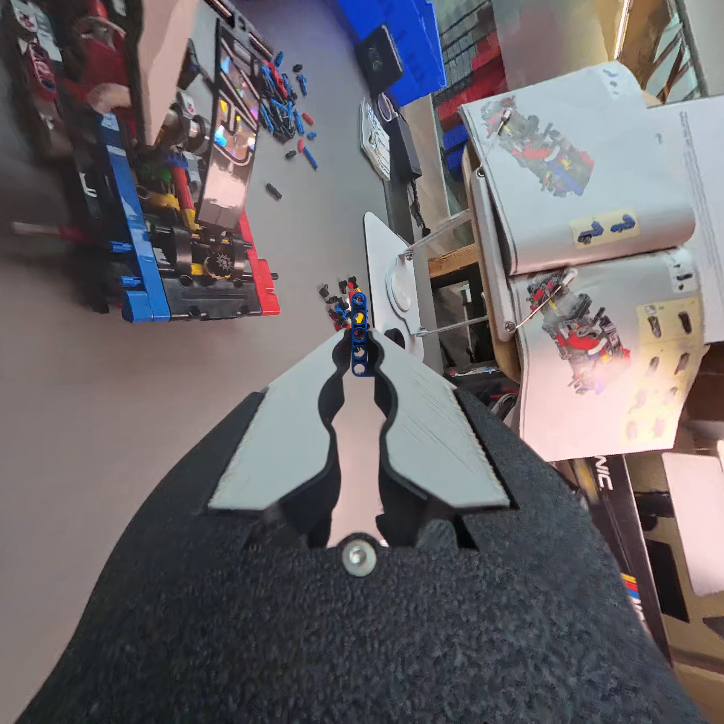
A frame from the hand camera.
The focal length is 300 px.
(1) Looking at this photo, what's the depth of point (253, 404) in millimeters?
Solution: about 90 mm
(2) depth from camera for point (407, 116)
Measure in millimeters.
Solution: about 3153 mm
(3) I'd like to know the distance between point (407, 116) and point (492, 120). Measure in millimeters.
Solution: about 3580 mm
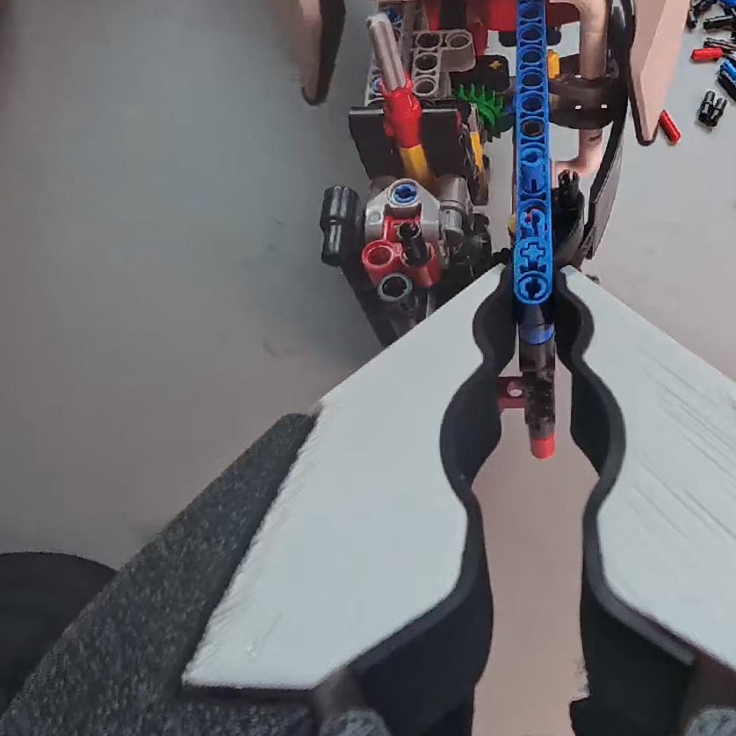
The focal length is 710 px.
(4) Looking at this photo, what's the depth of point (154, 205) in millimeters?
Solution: about 270 mm
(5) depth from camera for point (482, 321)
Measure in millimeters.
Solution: about 115 mm
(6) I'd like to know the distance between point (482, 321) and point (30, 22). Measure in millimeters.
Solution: about 258 mm
